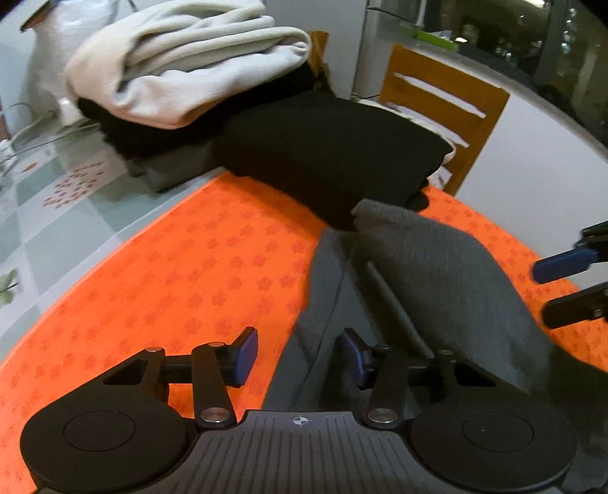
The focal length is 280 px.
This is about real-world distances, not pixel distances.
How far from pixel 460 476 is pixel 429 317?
0.403ft

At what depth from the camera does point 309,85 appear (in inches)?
12.61

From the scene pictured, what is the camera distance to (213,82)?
8.12 inches

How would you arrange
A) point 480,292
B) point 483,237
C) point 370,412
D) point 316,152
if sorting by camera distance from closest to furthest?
1. point 370,412
2. point 480,292
3. point 316,152
4. point 483,237

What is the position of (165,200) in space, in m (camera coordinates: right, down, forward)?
(-0.133, -0.063, 0.254)

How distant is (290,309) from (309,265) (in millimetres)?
40

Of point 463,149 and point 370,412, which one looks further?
point 463,149

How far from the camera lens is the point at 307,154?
21.5cm

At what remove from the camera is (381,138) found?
9.52 inches

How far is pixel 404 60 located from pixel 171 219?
34.87 inches

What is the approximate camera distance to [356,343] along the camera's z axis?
0.123 meters

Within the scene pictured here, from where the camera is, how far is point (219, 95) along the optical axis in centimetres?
21.5

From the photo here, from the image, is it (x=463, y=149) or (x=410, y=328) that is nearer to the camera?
(x=410, y=328)

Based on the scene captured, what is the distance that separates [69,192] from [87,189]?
0.033 m

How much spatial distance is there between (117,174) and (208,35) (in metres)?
0.194

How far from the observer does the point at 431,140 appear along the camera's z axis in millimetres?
262

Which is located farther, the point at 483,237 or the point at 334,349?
the point at 483,237

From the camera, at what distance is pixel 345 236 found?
223 millimetres

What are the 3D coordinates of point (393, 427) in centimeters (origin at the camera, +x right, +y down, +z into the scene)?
(2.2, 3.8, 5.6)

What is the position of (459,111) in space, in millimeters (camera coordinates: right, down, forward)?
(474, -455, 655)

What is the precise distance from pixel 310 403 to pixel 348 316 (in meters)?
0.061

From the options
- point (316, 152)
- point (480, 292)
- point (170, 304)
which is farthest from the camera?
point (316, 152)

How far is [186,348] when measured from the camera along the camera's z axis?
0.164m
